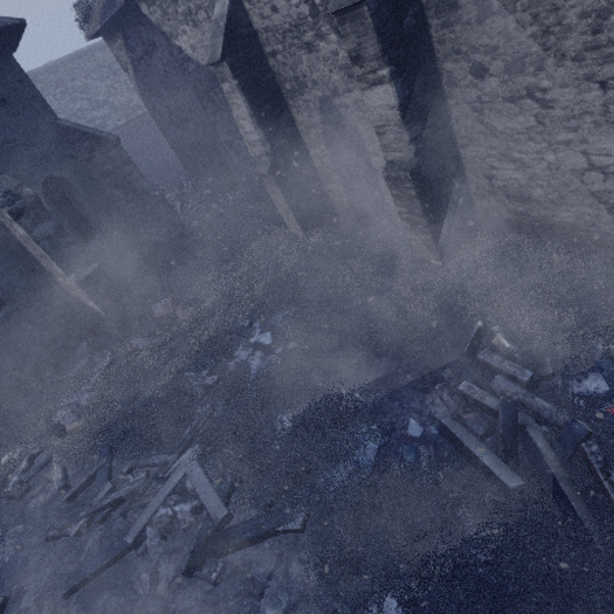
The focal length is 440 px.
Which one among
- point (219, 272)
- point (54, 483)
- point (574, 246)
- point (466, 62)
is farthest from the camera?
point (219, 272)

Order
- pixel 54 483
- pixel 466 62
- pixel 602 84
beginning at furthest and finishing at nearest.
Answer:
pixel 54 483 → pixel 466 62 → pixel 602 84

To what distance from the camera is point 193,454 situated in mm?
6807

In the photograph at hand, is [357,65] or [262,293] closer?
[357,65]

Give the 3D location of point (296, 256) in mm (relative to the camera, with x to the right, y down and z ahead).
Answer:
(-224, -1226, 10370)

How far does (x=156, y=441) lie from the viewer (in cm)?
781

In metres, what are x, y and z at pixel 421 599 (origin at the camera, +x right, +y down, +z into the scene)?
(1.13, 2.83, 4.53)

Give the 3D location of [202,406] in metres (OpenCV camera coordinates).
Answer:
(-1.82, 1.71, 8.04)

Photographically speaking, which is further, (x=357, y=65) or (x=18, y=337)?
(x=18, y=337)

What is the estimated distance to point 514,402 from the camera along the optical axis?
195 inches

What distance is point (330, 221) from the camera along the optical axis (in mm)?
11383

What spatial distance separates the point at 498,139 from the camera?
254 inches

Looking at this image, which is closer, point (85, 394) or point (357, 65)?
point (357, 65)

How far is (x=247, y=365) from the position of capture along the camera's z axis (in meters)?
8.60

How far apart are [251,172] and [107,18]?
6.97 meters

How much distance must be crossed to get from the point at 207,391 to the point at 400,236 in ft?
17.2

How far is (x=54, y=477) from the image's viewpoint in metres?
8.49

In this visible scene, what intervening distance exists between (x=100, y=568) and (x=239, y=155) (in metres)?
10.6

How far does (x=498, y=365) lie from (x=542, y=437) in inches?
49.1

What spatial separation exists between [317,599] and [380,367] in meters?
3.21

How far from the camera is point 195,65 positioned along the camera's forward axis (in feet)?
37.7

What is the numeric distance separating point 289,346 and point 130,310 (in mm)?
4911

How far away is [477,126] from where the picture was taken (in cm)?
657
